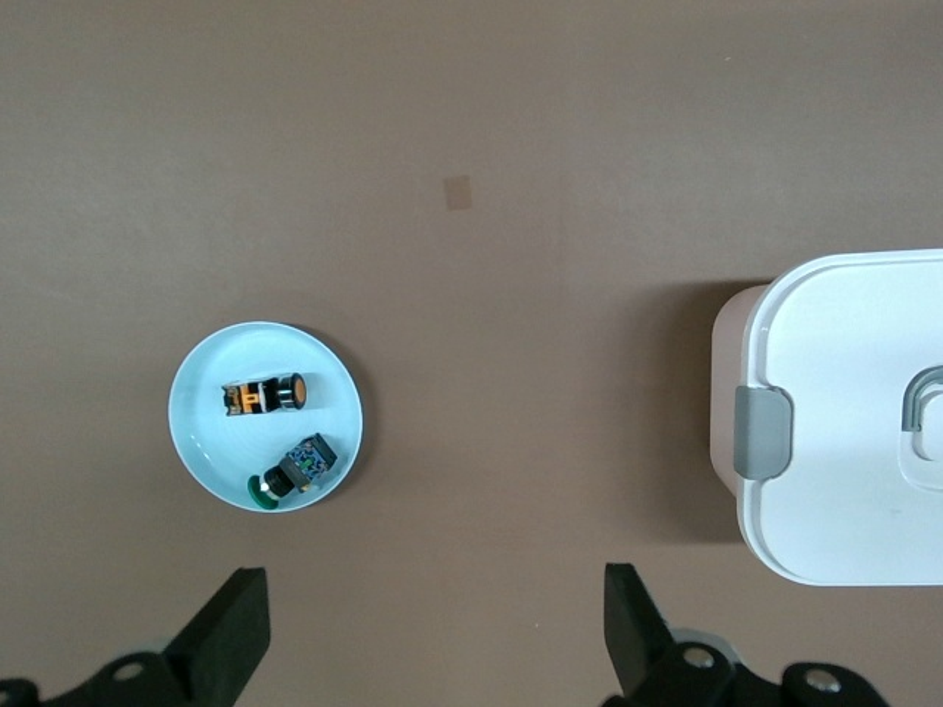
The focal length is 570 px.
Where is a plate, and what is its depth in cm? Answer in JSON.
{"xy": [224, 449], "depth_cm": 55.8}
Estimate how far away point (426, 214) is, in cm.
52.4
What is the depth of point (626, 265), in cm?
52.6
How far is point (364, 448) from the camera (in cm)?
55.8
